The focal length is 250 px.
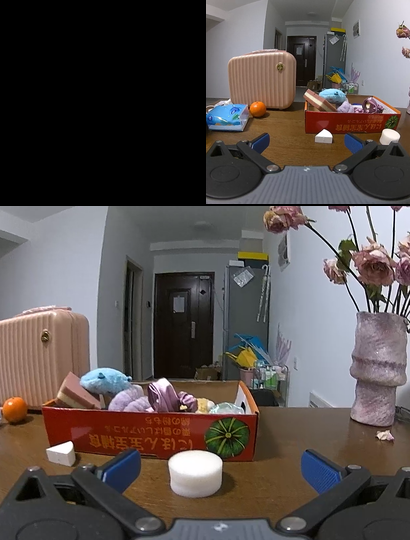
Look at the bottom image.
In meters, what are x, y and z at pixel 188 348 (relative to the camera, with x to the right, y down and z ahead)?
(-0.336, -0.490, 4.918)

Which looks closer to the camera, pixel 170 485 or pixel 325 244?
pixel 170 485

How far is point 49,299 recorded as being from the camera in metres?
2.61

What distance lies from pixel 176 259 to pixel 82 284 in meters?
2.52

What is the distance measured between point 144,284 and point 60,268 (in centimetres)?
187.4

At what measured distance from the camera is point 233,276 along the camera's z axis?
2929 millimetres

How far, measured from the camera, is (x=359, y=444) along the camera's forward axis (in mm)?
357

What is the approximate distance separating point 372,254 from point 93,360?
2.91 meters

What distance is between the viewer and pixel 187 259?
4593 millimetres

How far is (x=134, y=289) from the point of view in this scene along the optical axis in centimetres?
396.2

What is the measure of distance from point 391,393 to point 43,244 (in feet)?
12.47

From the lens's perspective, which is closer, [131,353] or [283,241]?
[283,241]

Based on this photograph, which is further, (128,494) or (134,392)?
(134,392)

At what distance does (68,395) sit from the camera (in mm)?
331

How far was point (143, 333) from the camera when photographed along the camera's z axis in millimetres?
4266

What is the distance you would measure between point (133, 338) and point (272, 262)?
2.48m

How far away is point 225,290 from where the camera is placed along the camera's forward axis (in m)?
2.98

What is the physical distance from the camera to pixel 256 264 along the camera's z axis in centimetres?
295.3

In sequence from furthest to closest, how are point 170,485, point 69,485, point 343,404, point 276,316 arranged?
point 276,316, point 343,404, point 170,485, point 69,485

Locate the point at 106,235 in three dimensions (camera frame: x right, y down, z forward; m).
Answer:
(-1.240, -1.715, 2.534)

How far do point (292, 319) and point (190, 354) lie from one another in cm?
317.2

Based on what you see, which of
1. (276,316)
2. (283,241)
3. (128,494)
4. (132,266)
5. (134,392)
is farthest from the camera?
(132,266)

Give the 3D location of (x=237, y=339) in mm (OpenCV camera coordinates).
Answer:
(393, -405, 2972)
